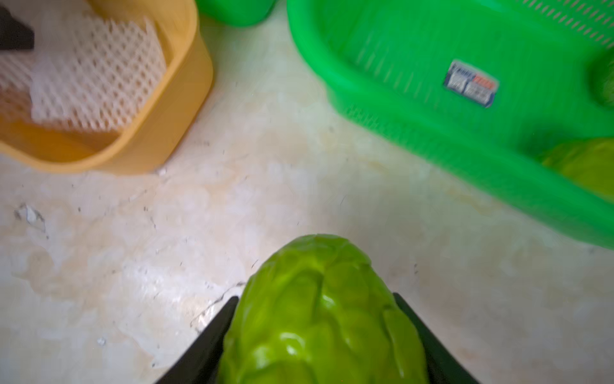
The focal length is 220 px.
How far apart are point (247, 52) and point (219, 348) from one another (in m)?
0.248

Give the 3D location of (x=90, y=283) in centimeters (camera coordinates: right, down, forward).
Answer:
(-19.1, 7.7, 18.7)

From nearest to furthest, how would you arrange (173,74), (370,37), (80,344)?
(173,74), (80,344), (370,37)

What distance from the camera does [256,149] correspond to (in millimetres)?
214

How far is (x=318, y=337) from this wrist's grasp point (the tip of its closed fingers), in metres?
0.042

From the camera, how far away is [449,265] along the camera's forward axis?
0.207 metres

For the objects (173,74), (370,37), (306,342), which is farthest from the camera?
(370,37)

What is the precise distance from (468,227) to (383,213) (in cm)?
8.7

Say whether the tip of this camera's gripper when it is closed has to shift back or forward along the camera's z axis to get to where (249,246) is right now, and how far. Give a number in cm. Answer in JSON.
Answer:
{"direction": "forward", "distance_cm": 10.4}

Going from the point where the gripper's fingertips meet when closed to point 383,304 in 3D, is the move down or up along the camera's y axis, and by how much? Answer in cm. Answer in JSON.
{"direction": "up", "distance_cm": 1.7}

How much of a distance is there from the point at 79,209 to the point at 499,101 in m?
0.431

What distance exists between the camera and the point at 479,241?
212 millimetres

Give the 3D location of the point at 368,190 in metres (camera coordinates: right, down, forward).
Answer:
(0.059, 0.002, 0.214)

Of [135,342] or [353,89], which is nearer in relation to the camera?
[353,89]

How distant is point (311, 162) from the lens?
215mm

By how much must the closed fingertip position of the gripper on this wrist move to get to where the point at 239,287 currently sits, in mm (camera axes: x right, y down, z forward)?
(-64, 32, 99)

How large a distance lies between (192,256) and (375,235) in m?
0.172

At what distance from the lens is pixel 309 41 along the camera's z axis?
0.414ft

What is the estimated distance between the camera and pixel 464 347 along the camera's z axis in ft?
0.642

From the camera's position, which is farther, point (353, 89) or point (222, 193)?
point (222, 193)

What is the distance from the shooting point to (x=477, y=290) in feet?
0.671

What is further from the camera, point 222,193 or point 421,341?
point 222,193

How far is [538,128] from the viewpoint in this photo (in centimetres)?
22.8

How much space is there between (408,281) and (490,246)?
0.298 feet

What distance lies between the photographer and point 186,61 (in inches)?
6.55

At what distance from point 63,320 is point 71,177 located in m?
0.116

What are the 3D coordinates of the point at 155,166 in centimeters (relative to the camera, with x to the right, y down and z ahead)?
(-13.9, -1.8, 19.4)
